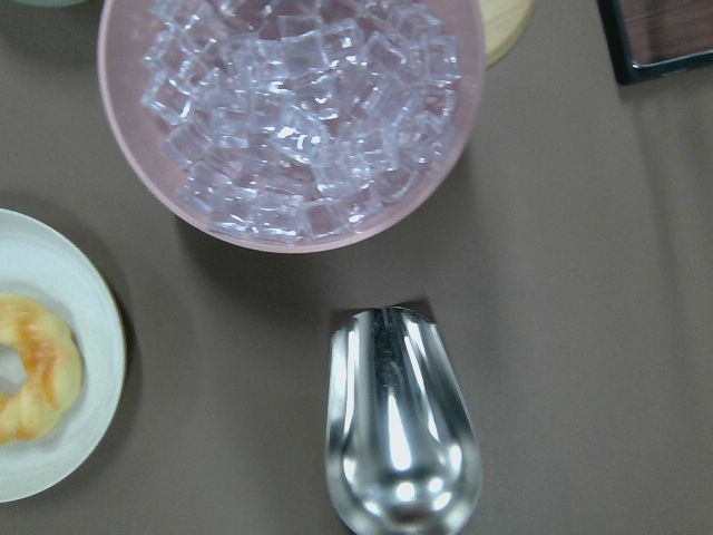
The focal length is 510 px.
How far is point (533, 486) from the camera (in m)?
0.358
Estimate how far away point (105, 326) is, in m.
0.363
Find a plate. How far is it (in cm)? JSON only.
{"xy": [42, 268], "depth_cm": 36.3}
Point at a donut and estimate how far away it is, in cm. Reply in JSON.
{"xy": [30, 329], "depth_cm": 35.0}
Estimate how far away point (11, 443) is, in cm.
36.6
